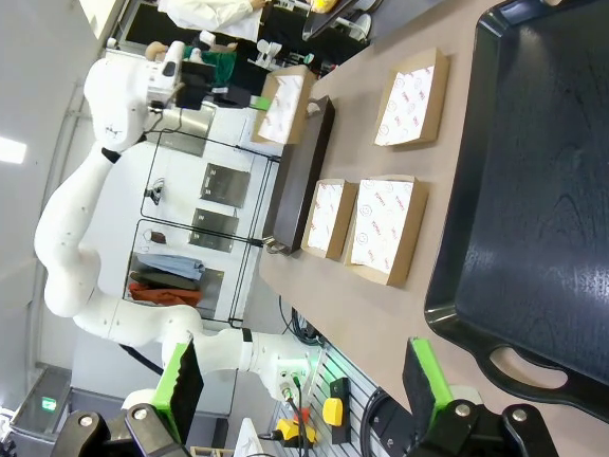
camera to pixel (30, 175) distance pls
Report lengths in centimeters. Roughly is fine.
about 276cm
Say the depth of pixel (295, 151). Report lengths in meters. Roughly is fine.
about 1.02m
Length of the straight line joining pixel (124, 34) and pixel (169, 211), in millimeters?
about 2185mm
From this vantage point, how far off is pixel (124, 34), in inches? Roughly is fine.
about 147in
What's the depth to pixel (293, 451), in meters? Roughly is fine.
about 0.88m
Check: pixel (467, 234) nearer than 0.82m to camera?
yes
